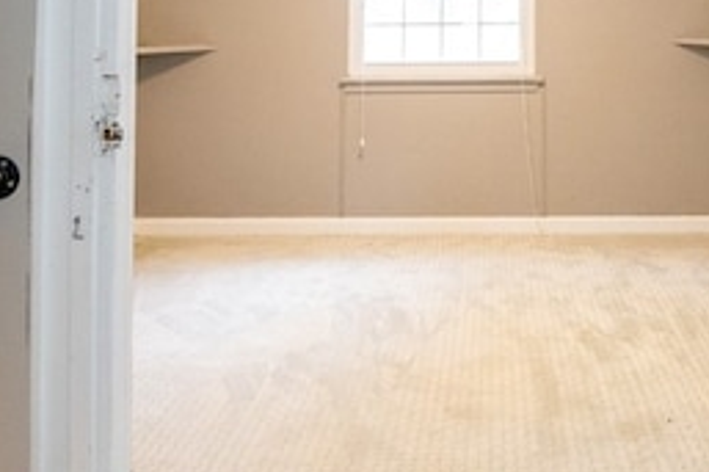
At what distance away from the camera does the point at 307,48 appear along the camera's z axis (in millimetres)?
5034

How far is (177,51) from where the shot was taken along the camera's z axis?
5.07 m

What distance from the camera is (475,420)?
2461 mm

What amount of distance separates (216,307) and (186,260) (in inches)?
37.1

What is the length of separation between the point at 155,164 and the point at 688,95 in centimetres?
279

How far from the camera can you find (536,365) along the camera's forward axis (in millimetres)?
2870

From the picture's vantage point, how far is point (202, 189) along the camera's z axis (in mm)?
5225

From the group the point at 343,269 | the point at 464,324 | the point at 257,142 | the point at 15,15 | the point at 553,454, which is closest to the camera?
the point at 15,15

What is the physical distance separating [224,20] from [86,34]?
3.40 metres

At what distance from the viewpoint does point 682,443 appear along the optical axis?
221 centimetres

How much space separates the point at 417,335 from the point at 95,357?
5.22 ft

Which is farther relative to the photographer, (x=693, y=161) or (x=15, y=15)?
(x=693, y=161)

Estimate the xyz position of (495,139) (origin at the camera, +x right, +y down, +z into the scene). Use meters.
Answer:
(0.74, -0.50, 4.92)

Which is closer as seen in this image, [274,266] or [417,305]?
[417,305]

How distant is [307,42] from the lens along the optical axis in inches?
198

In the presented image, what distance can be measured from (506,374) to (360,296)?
1.12 m

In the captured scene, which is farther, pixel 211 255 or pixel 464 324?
pixel 211 255

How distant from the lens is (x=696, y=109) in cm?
467

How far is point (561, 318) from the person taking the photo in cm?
337

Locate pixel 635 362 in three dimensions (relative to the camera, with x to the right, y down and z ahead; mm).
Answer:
(863, 394, 2832)

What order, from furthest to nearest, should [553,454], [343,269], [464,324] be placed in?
[343,269] → [464,324] → [553,454]

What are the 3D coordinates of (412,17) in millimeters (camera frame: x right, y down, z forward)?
(313, -1144, 5010)

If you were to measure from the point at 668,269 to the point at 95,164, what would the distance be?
2878 mm
